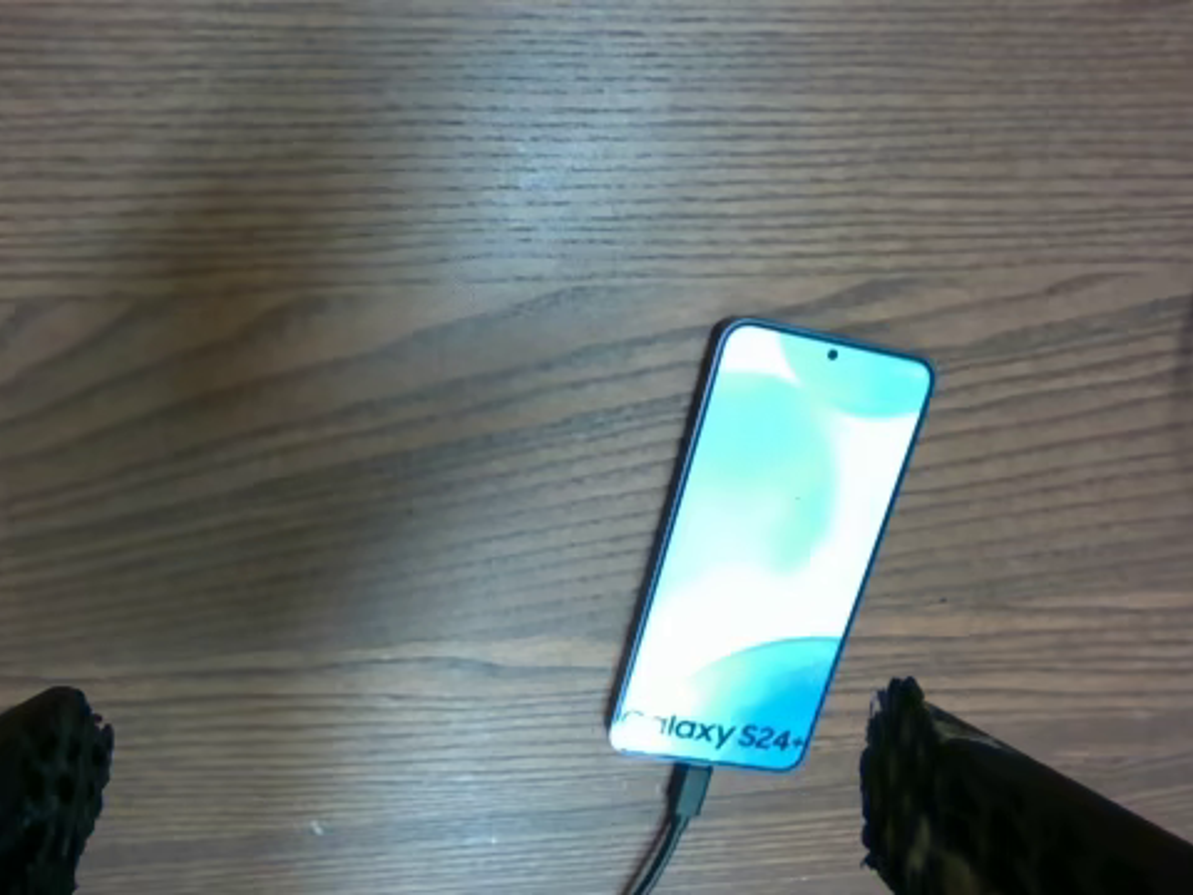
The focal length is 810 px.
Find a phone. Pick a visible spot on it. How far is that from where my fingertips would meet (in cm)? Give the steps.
Where the fingertips would meet: pixel (486, 734), depth ≈ 9.5 cm
Phone: pixel (809, 411), depth ≈ 26.2 cm
Forward = object depth - fingertip depth = 26.2 - 9.5 = 16.7 cm
Right of the fingertips ≈ 10.3 cm
Down from the fingertips ≈ -4.6 cm
Straight-line distance = √(forward² + right² + down²) = √(16.7² + 10.3² + (-4.6)²) = 20.2 cm
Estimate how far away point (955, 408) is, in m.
0.276
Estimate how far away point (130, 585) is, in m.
0.265
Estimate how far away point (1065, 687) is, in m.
0.313
